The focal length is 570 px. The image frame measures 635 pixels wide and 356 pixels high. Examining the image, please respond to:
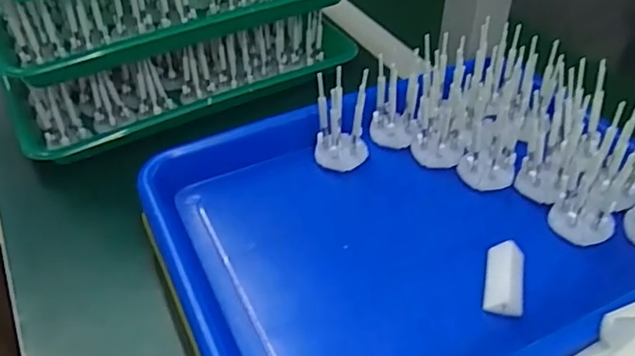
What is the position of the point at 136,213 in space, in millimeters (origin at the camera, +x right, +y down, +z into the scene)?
(-196, 39, 618)

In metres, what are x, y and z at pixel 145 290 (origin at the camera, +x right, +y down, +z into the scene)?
(-0.196, 0.128, 0.652)

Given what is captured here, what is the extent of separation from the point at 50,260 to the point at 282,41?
1.130 feet

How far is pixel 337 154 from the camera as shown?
1.379ft

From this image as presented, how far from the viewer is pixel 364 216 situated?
39.5 centimetres

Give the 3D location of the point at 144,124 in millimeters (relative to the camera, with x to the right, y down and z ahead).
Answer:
(-153, -47, 505)

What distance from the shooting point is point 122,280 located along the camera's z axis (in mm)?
645

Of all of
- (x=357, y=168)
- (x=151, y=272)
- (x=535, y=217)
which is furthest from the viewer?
(x=151, y=272)

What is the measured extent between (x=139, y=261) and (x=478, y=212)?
0.402 metres

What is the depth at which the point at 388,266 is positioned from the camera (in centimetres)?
36.4

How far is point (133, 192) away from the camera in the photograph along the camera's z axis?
59.8 cm

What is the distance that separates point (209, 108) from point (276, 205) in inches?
6.84

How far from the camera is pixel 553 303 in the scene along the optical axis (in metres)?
0.341

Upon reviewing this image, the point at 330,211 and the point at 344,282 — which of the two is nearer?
the point at 344,282

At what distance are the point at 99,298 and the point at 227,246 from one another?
1.106 feet

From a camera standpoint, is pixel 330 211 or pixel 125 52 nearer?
pixel 330 211

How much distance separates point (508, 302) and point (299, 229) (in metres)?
0.141

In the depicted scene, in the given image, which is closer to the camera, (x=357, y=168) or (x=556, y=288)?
(x=556, y=288)

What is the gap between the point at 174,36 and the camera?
0.480m

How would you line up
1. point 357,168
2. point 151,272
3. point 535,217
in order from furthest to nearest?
1. point 151,272
2. point 357,168
3. point 535,217

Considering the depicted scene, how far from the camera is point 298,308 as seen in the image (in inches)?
13.63

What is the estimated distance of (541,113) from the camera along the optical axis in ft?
1.445

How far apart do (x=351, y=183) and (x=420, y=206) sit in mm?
55
